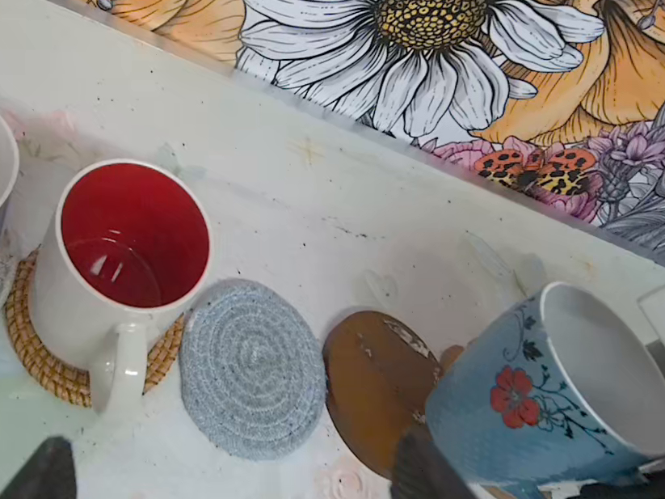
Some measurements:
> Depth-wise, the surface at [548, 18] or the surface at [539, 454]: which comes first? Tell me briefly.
The surface at [539, 454], by the look of it.
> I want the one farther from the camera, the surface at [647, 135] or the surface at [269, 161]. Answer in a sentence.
It's the surface at [647, 135].
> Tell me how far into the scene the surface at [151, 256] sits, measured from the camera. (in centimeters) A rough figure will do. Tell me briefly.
34 cm.
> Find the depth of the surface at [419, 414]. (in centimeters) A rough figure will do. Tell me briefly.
Somewhere near 43 cm.
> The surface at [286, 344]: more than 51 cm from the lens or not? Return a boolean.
false
